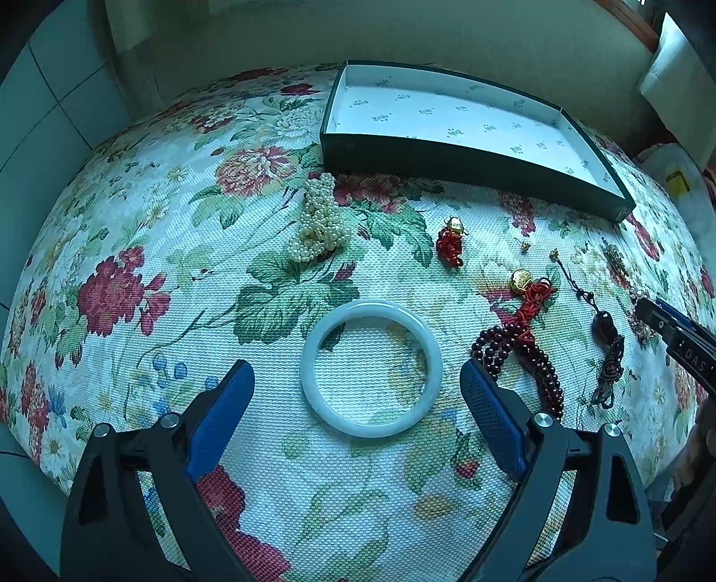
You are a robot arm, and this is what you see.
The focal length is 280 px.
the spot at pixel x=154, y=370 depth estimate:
127 millimeters
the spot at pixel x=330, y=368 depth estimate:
135 millimeters
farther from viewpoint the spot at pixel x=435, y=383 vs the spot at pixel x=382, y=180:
the spot at pixel x=382, y=180
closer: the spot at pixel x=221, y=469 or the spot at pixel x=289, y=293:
the spot at pixel x=221, y=469
